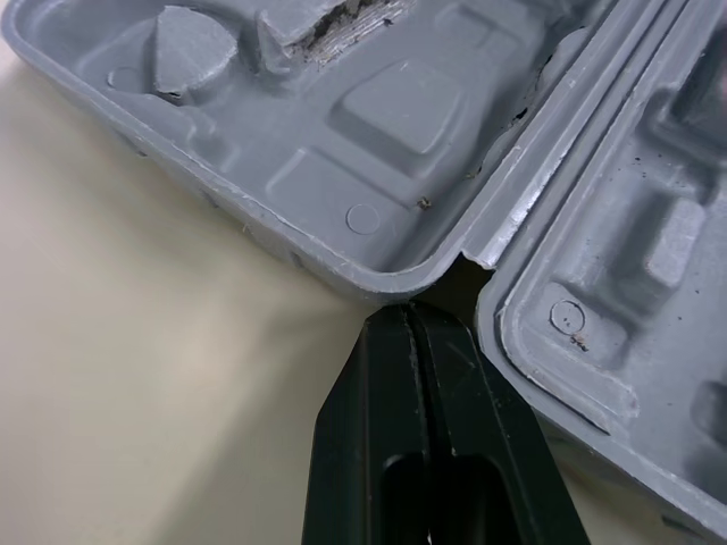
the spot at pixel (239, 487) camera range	3.5 inches
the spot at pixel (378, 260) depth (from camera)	4.1 inches
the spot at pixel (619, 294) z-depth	3.9 inches
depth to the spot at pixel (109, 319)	3.9 inches
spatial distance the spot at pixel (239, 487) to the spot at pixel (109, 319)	1.9 inches
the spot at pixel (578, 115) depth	3.9 inches
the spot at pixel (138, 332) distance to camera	3.9 inches
